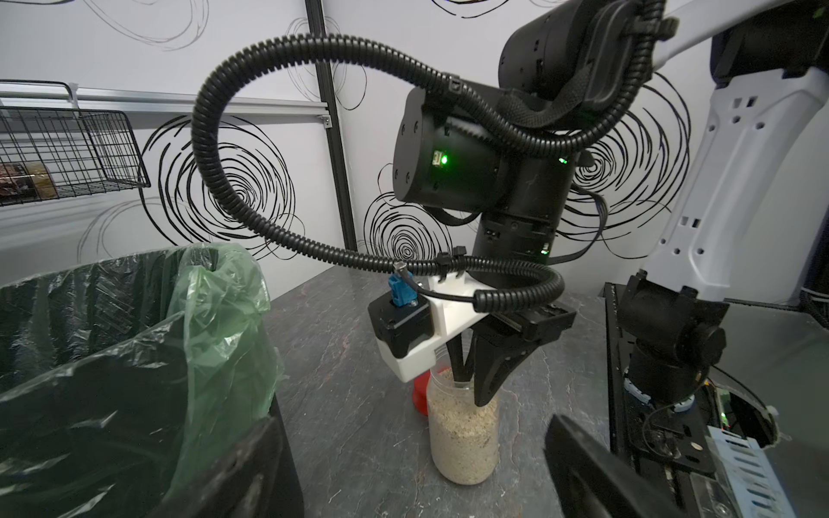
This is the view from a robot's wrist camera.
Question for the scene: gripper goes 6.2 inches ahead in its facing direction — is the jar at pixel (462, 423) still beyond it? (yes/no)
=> No
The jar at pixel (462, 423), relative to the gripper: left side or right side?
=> Right.
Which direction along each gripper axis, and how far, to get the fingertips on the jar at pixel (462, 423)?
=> Right: 1.9 inches, then down: 6.4 inches, then forward: 4.6 inches.
